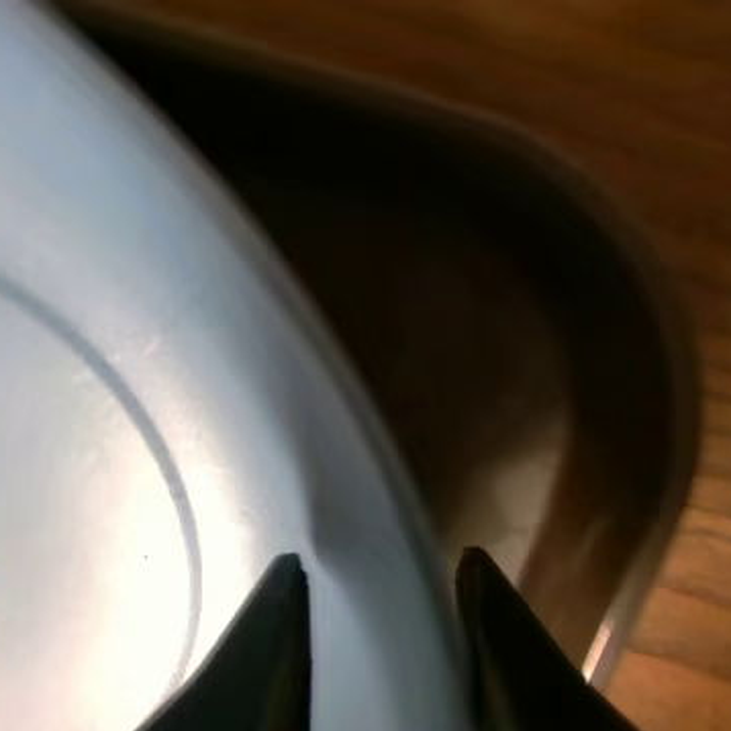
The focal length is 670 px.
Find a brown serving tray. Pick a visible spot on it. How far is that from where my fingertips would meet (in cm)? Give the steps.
Where the fingertips would meet: at (390, 607), depth ≈ 9.5 cm
Brown serving tray: at (482, 278), depth ≈ 10.5 cm
Ahead = object depth - fingertip depth = 10.5 - 9.5 = 1.0 cm
Right of the fingertips ≈ 1.5 cm
Down from the fingertips ≈ -4.8 cm
Distance = sqrt(ahead^2 + right^2 + down^2) = sqrt(1.0^2 + 1.5^2 + (-4.8)^2) = 5.1 cm
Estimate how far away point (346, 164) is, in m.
0.100
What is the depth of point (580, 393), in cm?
11.0
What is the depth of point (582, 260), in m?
0.104
